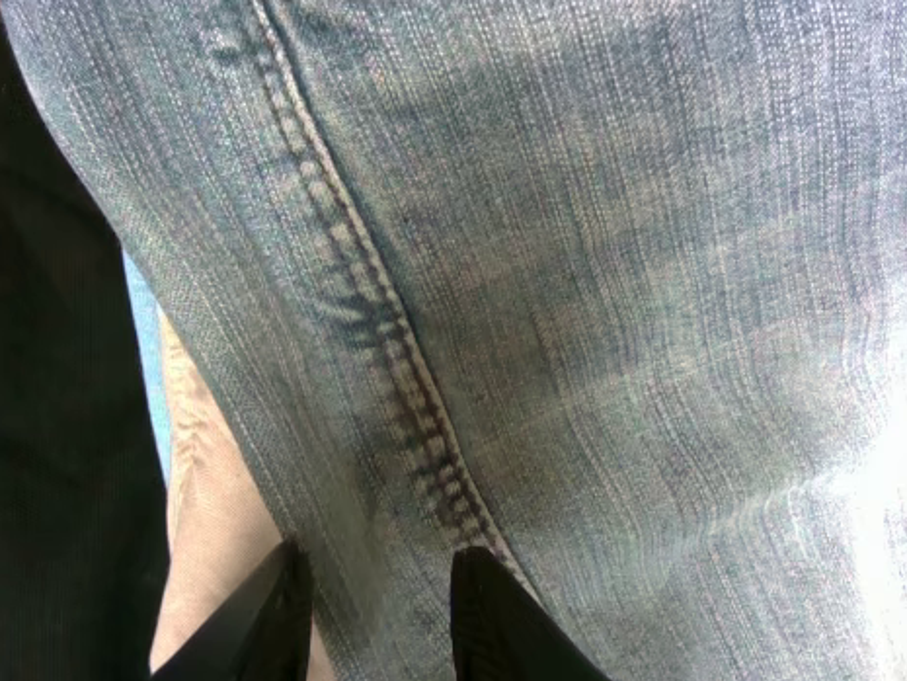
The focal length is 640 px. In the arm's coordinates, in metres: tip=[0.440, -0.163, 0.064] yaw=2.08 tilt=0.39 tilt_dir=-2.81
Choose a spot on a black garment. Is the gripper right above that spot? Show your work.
Black garment: pixel (57, 459)
Spot straight below the gripper: (374, 558)
Offset right in the picture ≈ -0.073 m
Offset up in the picture ≈ 0.005 m
Picture right, in the arm's axes = (cos(yaw), sin(yaw)) = (cos(2.08), sin(2.08)) = (-0.487, 0.873)
Picture up, in the arm's axes = (-sin(yaw), cos(yaw)) = (-0.873, -0.487)
Move = offset right × picture right + offset up × picture up = -0.073 × (-0.487, 0.873) + 0.005 × (-0.873, -0.487) = (0.031, -0.066) m
Target = tip + move = (0.440, -0.163) + (0.031, -0.066) = (0.471, -0.229) m
Length of the move = √(0.031² + (-0.066)²) = 0.073 m
Lined up (within 0.02 m)? 0.073 ≥ 0.02, so no
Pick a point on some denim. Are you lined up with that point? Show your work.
Denim: pixel (568, 250)
Spot straight below the gripper: (374, 558)
Offset right in the picture ≈ 0.031 m
Offset up in the picture ≈ 0.051 m
Picture right, in the arm's axes = (cos(yaw), sin(yaw)) = (cos(2.08), sin(2.08)) = (-0.487, 0.873)
Picture up, in the arm's axes = (-sin(yaw), cos(yaw)) = (-0.873, -0.487)
Move = offset right × picture right + offset up × picture up = 0.031 × (-0.487, 0.873) + 0.051 × (-0.873, -0.487) = (-0.060, 0.002) m
Target = tip + move = (0.440, -0.163) + (-0.060, 0.002) = (0.380, -0.161) m
Length of the move = √((-0.060)² + 0.002²) = 0.060 m
Lined up (within 0.02 m)? 0.060 ≥ 0.02, so no
